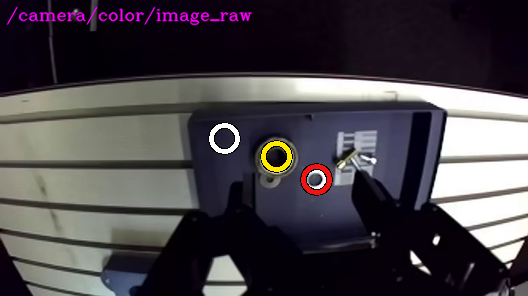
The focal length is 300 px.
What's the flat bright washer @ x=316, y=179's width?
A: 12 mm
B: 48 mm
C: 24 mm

C

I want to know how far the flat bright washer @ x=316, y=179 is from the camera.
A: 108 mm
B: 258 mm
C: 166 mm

B

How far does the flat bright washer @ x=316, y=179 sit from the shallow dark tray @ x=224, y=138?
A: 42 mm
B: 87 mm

B

